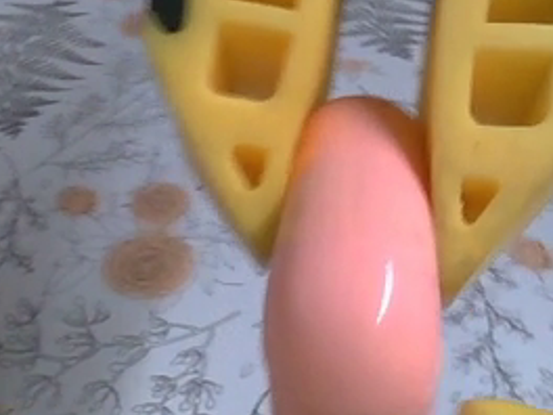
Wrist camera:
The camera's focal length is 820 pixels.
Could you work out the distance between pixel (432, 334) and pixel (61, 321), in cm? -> roughly 24.9 cm
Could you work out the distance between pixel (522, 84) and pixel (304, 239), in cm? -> roughly 3.9 cm
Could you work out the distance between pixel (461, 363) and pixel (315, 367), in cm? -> roughly 23.3 cm
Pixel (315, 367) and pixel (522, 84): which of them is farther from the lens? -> I think pixel (522, 84).
